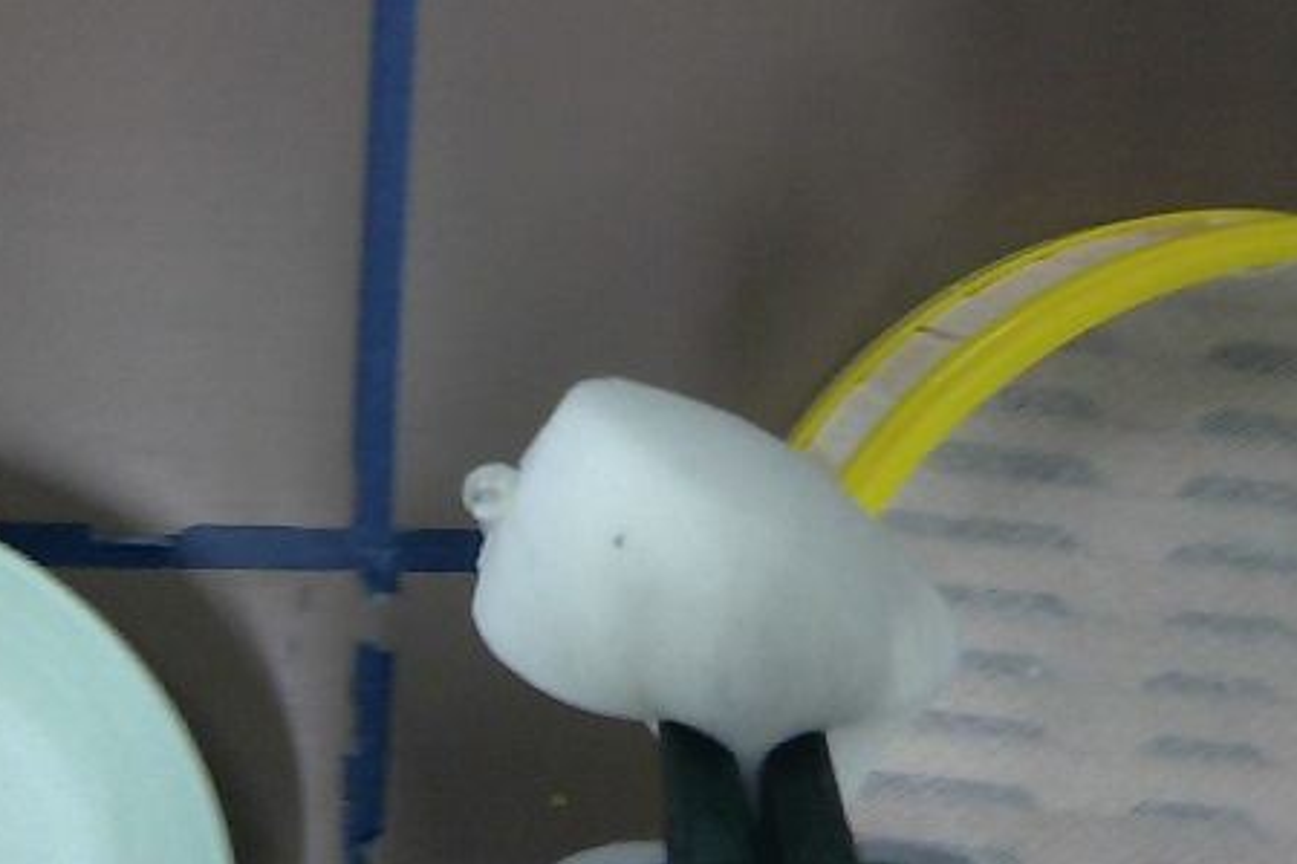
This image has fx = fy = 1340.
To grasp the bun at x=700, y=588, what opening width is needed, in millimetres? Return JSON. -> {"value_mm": 43}
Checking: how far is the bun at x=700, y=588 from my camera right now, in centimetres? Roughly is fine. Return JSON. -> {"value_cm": 17}
